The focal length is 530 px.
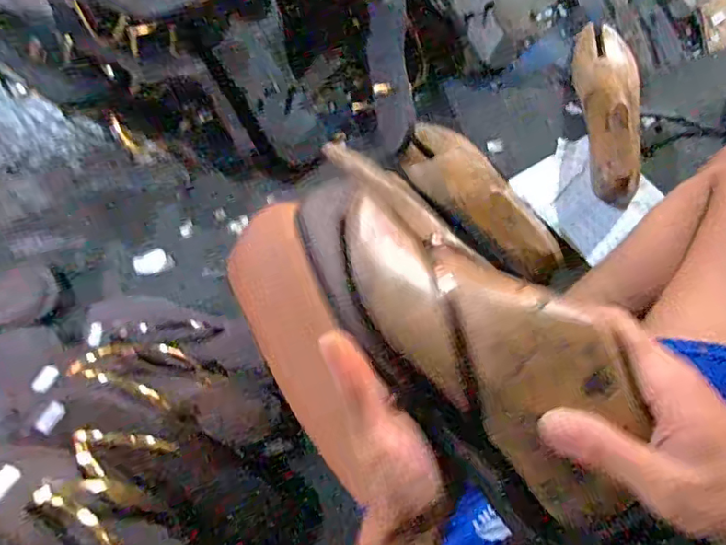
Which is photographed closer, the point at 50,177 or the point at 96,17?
the point at 96,17

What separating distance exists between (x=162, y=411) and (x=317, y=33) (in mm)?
452

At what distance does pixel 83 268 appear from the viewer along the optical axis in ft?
2.323

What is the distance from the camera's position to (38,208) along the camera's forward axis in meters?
0.740

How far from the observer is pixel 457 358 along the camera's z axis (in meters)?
0.275

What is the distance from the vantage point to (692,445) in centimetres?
25.3

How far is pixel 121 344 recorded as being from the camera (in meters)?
0.643

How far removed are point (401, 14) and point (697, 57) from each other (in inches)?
14.91

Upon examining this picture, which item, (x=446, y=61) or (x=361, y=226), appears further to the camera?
(x=446, y=61)

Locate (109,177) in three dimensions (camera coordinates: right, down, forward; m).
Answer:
(-0.311, -0.125, 0.727)

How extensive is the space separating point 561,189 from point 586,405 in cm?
39.2

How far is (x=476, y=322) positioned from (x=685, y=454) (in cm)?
12.3

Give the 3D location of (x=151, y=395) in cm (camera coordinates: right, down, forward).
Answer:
(-20.1, 11.7, 58.4)

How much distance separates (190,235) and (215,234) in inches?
1.26

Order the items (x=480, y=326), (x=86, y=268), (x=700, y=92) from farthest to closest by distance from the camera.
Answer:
(x=86, y=268)
(x=700, y=92)
(x=480, y=326)

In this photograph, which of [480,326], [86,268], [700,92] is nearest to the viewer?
[480,326]

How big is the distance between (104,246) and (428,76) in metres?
0.450

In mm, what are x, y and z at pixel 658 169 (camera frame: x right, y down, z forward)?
(356, -123, 582)

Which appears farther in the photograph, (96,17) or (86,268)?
(86,268)

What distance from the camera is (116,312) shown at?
0.680 m

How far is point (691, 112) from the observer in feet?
1.896

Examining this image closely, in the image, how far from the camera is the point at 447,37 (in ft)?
2.078

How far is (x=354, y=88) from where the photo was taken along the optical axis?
66.6cm
